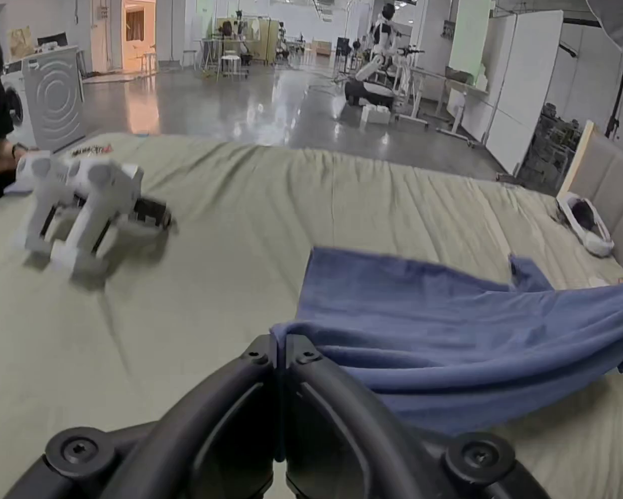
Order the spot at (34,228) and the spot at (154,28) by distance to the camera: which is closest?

The spot at (34,228)

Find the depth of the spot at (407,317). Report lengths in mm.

About 417 mm

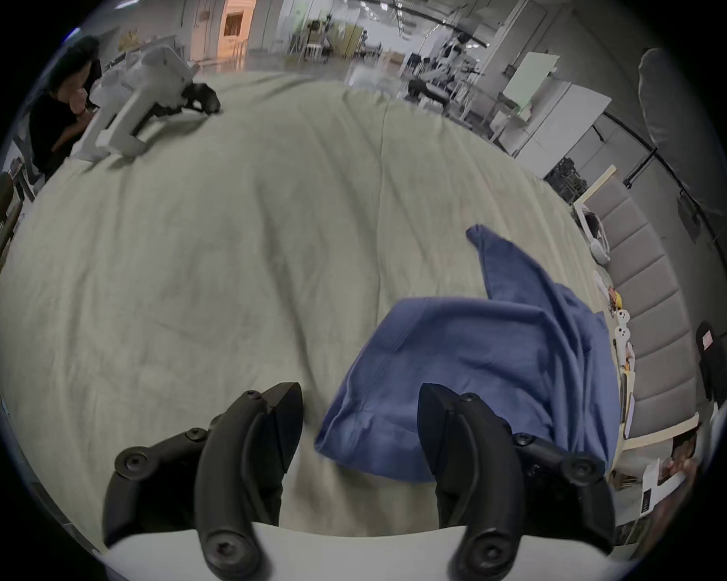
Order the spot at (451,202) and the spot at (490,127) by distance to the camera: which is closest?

The spot at (451,202)

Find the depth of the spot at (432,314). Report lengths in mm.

About 158 mm

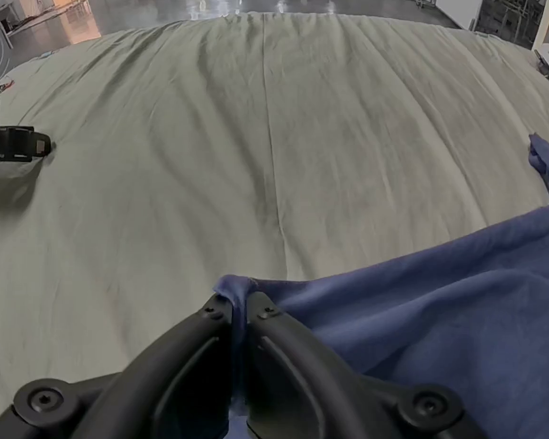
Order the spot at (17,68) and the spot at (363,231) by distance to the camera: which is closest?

The spot at (363,231)

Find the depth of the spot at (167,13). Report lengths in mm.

About 2069 mm

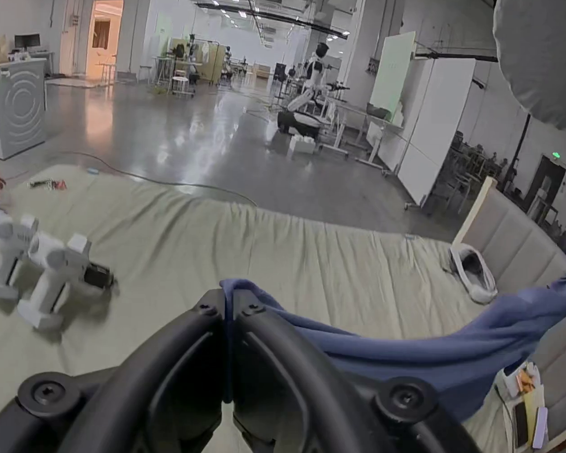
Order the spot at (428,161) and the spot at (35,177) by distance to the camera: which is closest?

The spot at (35,177)

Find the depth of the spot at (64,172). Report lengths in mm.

About 737 mm

